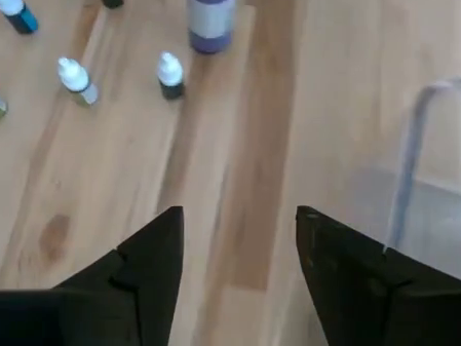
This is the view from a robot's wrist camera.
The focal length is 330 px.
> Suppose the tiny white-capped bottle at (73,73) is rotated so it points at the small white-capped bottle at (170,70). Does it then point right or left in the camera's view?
right
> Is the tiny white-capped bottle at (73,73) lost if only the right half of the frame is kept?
yes
